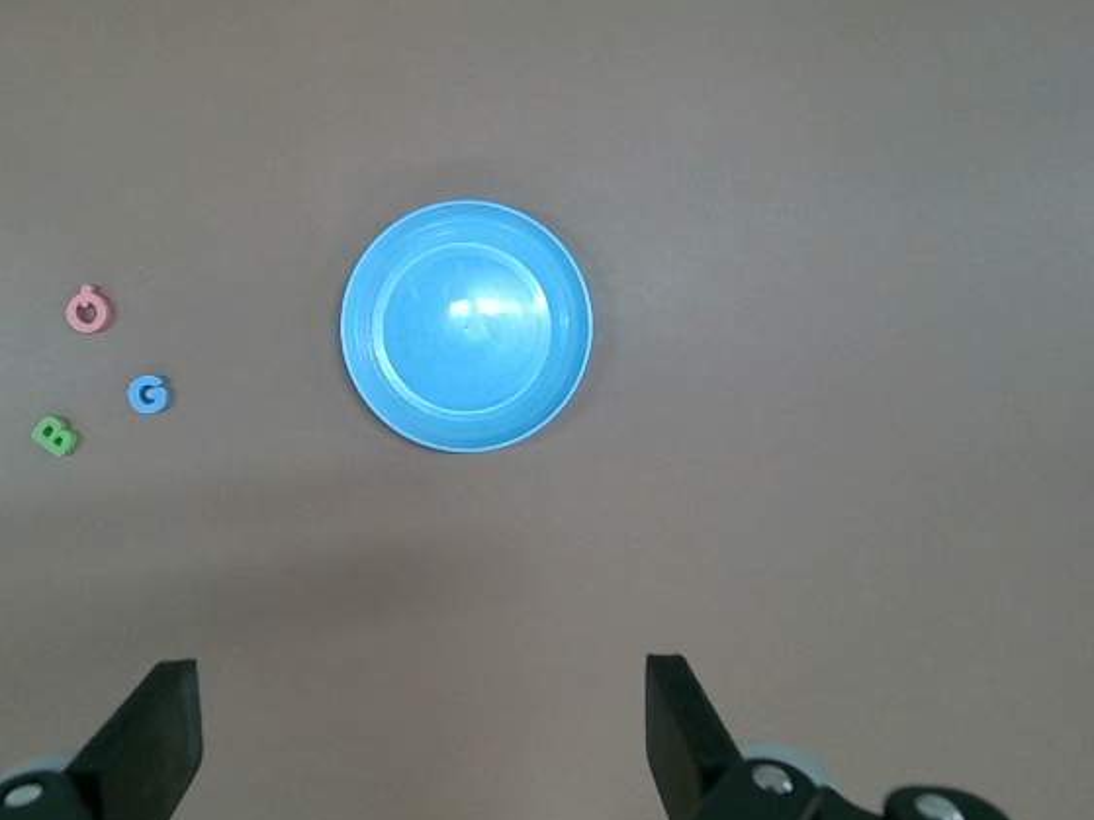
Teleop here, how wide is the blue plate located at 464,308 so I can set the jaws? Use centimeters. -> Maybe 19.8 cm.
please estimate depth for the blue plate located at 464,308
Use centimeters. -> Somewhere near 61.3 cm.
